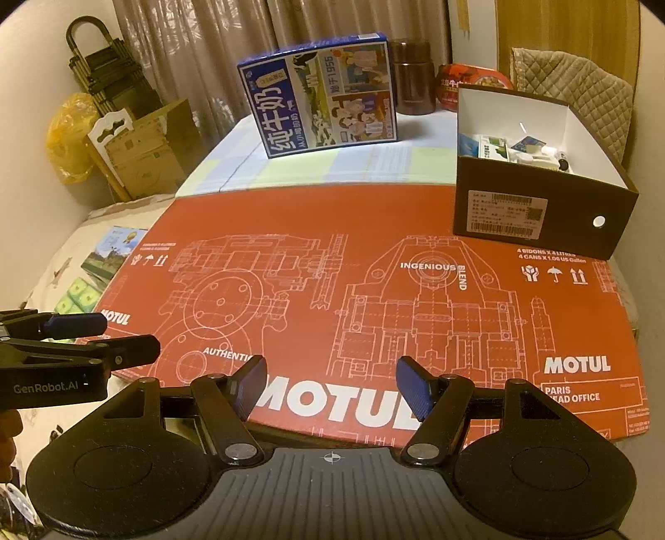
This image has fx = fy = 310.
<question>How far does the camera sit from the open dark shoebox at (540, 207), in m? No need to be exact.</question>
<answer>0.30 m.</answer>
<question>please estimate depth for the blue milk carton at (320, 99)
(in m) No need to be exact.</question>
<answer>0.51 m.</answer>
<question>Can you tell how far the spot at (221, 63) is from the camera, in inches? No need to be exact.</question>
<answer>55 in.</answer>
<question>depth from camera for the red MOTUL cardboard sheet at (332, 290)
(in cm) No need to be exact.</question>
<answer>36 cm.</answer>
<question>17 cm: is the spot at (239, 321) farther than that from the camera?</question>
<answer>Yep.</answer>
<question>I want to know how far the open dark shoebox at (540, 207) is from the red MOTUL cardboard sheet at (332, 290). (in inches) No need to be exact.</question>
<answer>11 in.</answer>
